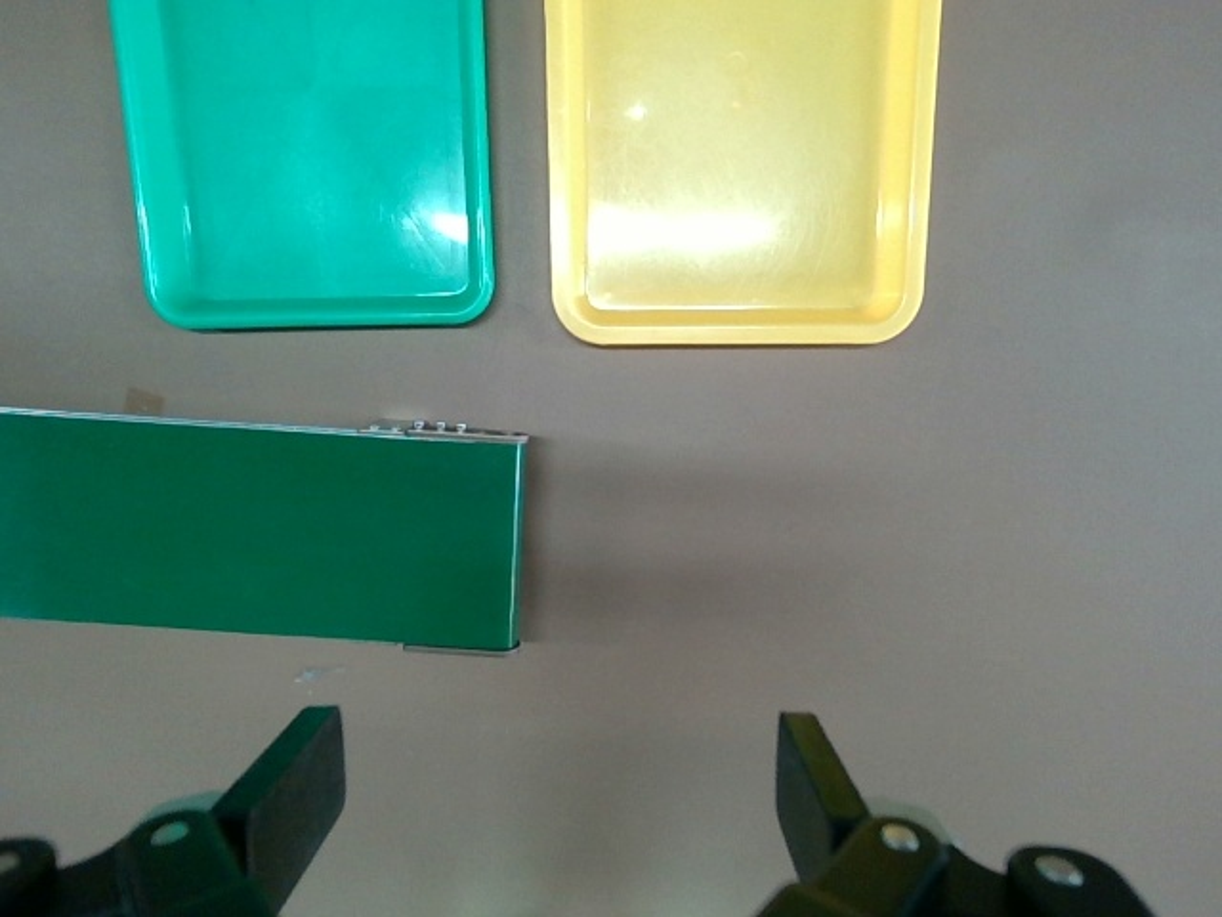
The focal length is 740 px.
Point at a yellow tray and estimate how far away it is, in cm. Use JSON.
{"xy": [726, 228], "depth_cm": 54.0}
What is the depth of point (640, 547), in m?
0.58
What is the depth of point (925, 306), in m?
0.55
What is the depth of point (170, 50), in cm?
52.1
